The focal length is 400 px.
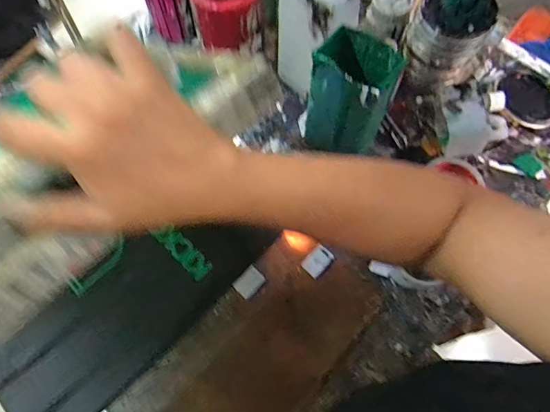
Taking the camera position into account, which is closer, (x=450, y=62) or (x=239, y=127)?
(x=239, y=127)

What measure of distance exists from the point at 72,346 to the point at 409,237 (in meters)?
0.467

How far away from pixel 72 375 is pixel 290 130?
471mm

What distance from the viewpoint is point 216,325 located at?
21.57 inches

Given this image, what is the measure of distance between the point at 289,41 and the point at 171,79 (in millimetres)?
357

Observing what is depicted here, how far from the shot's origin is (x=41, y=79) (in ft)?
0.782

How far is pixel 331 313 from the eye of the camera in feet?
1.846

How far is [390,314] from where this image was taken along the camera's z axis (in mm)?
550

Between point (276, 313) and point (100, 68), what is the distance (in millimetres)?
408

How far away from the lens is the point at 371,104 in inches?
18.22

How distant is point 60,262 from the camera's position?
10.87 inches

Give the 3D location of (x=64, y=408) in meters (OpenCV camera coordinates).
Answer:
(-0.268, 0.258, 0.509)

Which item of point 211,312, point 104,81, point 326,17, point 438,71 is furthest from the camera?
point 438,71

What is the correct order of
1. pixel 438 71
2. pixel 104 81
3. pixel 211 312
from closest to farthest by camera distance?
pixel 104 81 < pixel 211 312 < pixel 438 71

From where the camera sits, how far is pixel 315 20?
1.690 feet

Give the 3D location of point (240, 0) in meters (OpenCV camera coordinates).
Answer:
(-0.049, -0.288, 0.569)

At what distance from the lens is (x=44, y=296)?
0.916ft

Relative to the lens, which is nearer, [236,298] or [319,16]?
[319,16]

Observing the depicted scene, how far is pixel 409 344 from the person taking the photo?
0.536m

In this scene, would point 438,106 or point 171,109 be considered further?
point 438,106

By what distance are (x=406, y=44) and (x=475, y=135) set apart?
0.175 m

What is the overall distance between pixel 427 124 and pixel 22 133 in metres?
0.541

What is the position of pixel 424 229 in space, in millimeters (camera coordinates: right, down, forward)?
(119, 19, 324)
